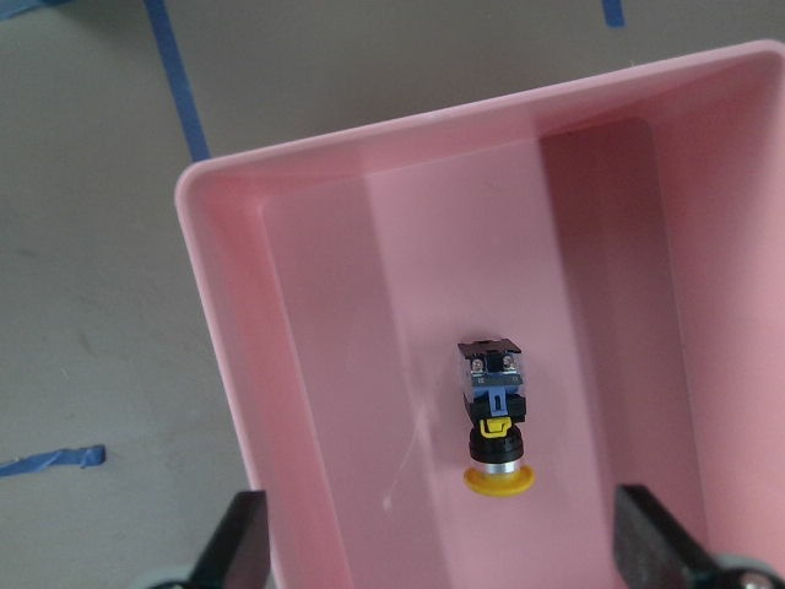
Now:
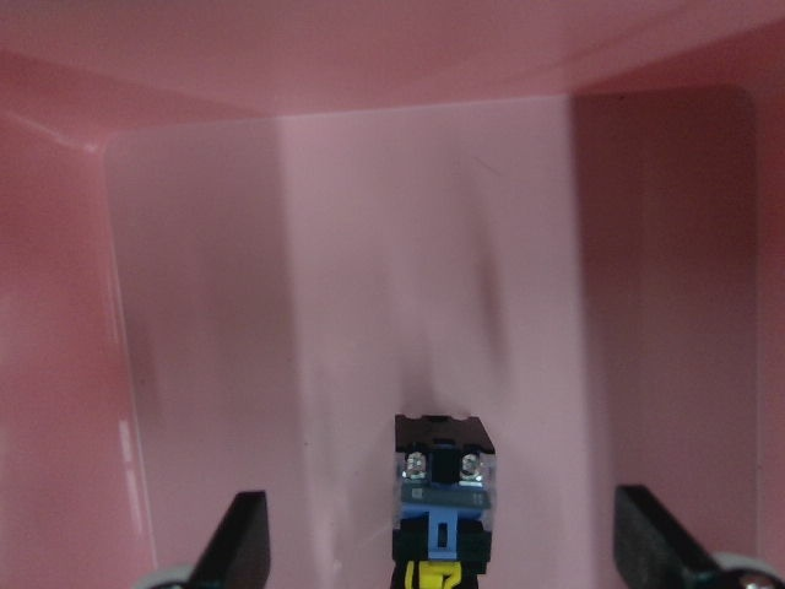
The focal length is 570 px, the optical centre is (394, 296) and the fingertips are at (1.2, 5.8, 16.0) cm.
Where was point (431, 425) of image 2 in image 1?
[481, 345]
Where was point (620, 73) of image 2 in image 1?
[566, 125]
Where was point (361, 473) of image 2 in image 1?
[440, 382]
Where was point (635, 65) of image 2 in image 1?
[575, 121]
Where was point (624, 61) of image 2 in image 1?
[568, 122]
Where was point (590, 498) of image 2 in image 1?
[581, 378]
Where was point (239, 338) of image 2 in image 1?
[356, 307]
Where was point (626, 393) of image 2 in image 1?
[595, 312]
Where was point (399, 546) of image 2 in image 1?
[474, 412]
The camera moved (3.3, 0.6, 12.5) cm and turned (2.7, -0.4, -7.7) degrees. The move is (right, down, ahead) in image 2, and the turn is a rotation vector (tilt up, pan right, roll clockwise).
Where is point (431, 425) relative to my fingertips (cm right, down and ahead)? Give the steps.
In image 1: (481, 345)
Lens distortion: small
Corrected for the turn = (481, 345) rotated by (-2.7, 0.4, 7.7) degrees = (476, 384)
Disparity in x = 476 - 431 = 45 px
Pixels from centre = 476 - 394 = 82 px
Depth = (focal length · move right - pixels from centre · move ahead) / disparity = (570 · 3.3 - 82 · 12.5) / 45 = (1881 - 1025) / 45 = 856 / 45 = 19.0 cm
Right of the camera = (x - centre x) · depth / focal length = (431 - 394) · 19.0 / 570 = 1.2 cm
Down from the camera = (y - centre y) · depth / focal length = (425 - 296) · 19.0 / 570 = 4.3 cm
From the fingertips = (right, down, depth) - fingertips = (1.2, 4.3, 19.0) - (1.2, 5.8, 16.0) = (0.0, -1.5, 3.0) cm
Between the fingers? no
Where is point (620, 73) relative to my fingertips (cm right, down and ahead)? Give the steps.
In image 1: (566, 125)
Lens distortion: small
Corrected for the turn = (566, 125) rotated by (-2.7, 0.4, 7.7) degrees = (588, 178)
Disparity in y = 178 - 73 = 105 px
Pixels from centre = 178 - 296 = -118 px
Depth = (focal length · move down - pixels from centre · move ahead) / disparity = (570 · 0.6 - (-118) · 12.5) / 105 = (342 - (-1475)) / 105 = 1817 / 105 = 17.3 cm
Right of the camera = (x - centre x) · depth / focal length = (620 - 394) · 17.3 / 570 = 6.9 cm
Down from the camera = (y - centre y) · depth / focal length = (73 - 296) · 17.3 / 570 = -6.8 cm
From the fingertips = (right, down, depth) - fingertips = (6.9, -6.8, 17.3) - (1.2, 5.8, 16.0) = (5.7, -12.6, 1.3) cm
Between the fingers? no
